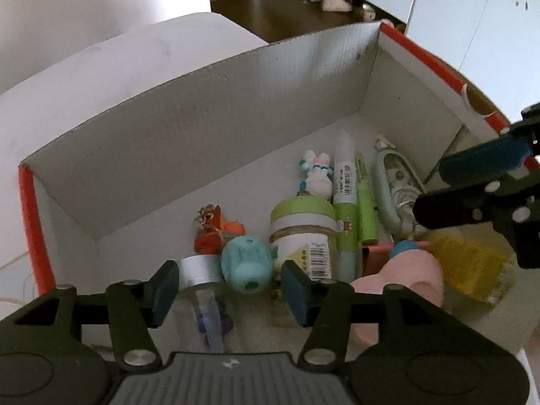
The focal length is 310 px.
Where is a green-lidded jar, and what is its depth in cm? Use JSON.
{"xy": [302, 223], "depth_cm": 19.0}
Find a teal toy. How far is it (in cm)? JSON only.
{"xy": [246, 260], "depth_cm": 15.4}
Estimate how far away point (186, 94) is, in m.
0.181
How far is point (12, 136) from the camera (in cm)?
31.5
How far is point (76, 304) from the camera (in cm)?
8.1
